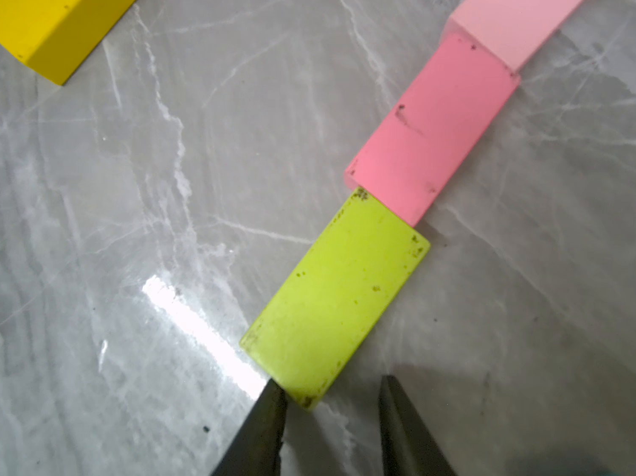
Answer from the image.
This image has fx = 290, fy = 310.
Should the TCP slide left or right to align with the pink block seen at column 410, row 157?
right
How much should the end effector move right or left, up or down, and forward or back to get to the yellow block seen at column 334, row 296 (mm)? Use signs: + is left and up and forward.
(+0, +31, +8)
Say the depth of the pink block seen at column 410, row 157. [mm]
93
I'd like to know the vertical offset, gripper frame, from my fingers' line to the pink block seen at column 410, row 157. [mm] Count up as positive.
+66
